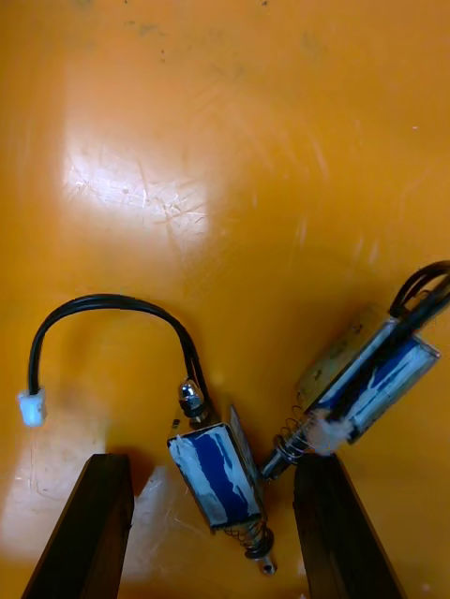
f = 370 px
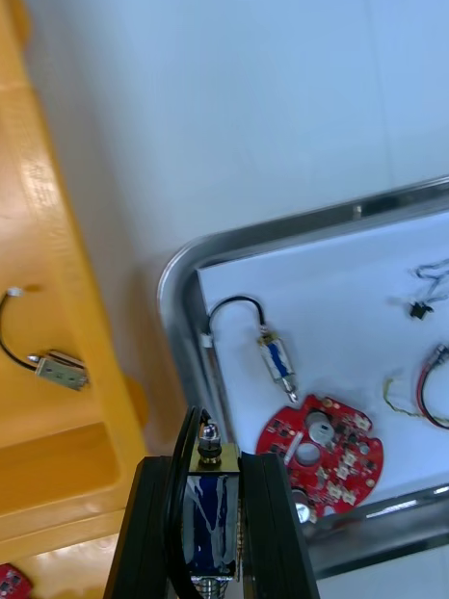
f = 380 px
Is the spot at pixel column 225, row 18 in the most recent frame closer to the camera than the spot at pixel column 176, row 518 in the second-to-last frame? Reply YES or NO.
NO

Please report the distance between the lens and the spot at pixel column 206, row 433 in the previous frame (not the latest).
approx. 8.6 cm

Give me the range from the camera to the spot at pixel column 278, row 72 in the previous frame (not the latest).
approx. 9.0 cm

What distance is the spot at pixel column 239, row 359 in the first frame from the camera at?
approx. 10.0 cm

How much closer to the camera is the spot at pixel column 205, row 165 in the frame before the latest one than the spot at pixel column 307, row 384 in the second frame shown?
18.0 cm

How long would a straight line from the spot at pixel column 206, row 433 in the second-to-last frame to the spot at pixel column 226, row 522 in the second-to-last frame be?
approx. 2.5 cm

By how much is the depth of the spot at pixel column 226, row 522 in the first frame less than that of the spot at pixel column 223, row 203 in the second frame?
15.2 cm

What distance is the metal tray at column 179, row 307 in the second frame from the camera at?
approx. 23.1 cm

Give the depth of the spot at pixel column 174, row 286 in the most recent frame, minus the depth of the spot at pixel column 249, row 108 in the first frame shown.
13.2 cm

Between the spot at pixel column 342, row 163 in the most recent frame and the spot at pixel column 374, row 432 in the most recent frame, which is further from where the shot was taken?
the spot at pixel column 374, row 432 in the most recent frame

